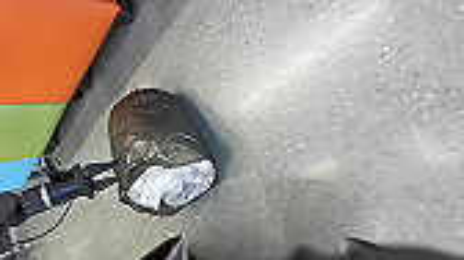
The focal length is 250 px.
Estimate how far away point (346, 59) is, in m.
0.473
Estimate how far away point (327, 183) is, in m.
0.517
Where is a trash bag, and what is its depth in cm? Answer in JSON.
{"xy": [164, 170], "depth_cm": 59.7}
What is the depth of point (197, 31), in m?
0.707
